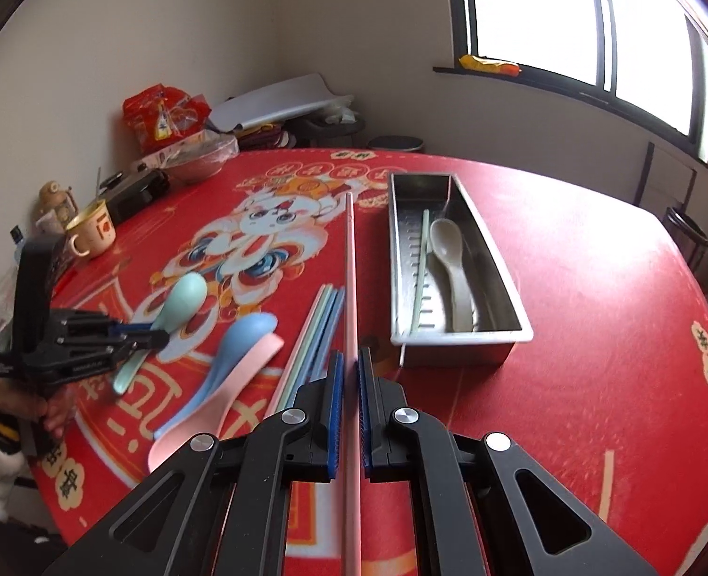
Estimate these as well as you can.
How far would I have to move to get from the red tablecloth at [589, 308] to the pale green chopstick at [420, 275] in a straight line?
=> ~18.6 centimeters
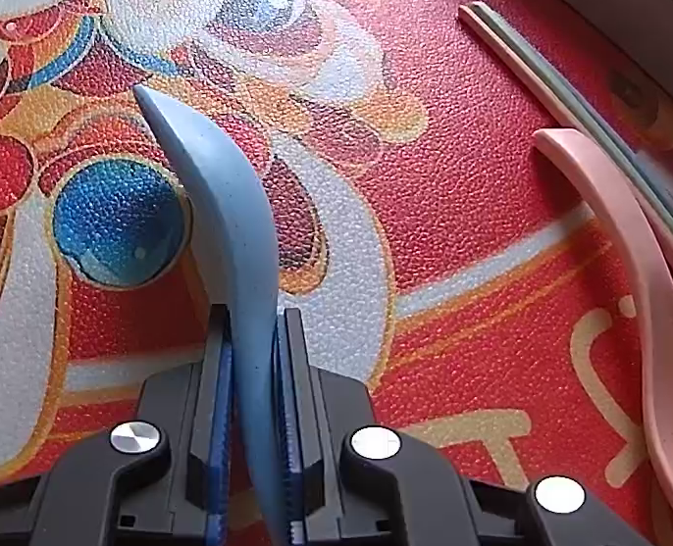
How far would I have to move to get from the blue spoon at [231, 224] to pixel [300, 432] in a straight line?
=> ~4.7 centimeters
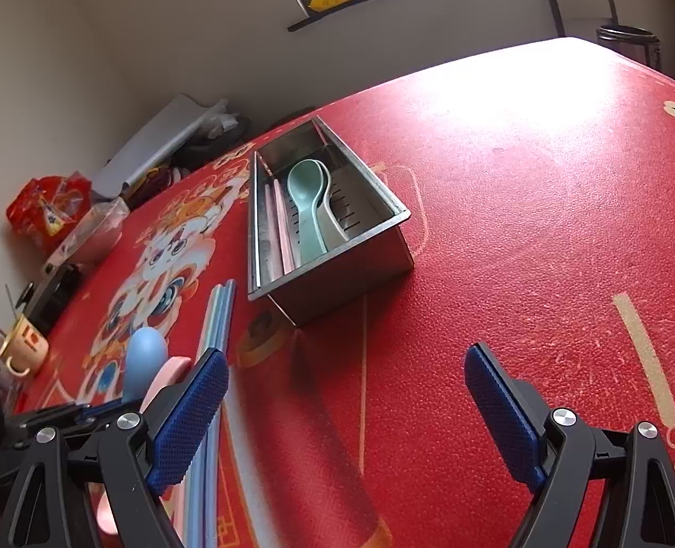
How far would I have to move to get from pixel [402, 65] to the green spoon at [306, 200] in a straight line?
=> ~110.9 centimeters
